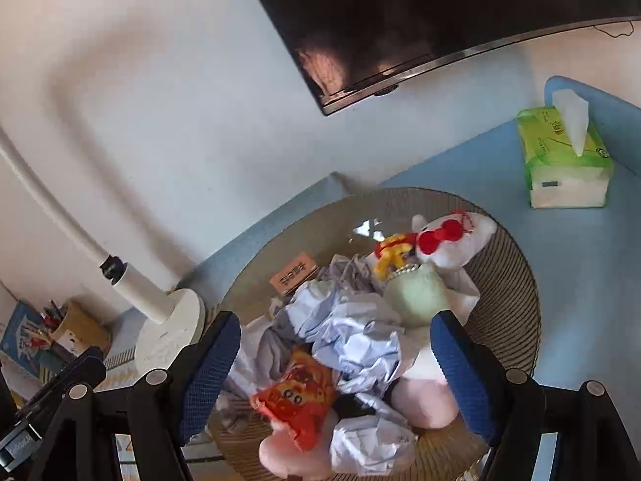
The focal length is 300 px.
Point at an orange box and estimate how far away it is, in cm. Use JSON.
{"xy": [292, 273], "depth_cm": 25.9}
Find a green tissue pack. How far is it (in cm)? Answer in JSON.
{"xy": [563, 162], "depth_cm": 22.3}
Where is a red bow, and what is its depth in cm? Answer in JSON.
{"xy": [430, 241], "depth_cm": 19.0}
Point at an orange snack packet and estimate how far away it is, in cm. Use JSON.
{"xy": [302, 397], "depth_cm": 17.4}
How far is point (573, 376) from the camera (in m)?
0.152
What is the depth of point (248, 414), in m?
0.208
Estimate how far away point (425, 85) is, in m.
0.345
